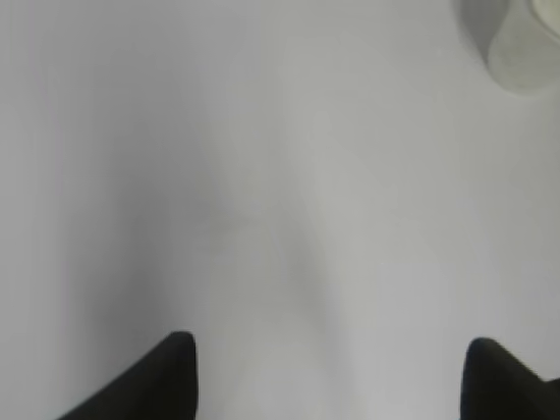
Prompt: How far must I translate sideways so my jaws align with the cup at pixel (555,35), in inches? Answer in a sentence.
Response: Taken left-right from the claw, the cup at pixel (555,35) is located 5.0 inches right.

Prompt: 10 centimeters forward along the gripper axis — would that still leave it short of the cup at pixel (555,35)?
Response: yes

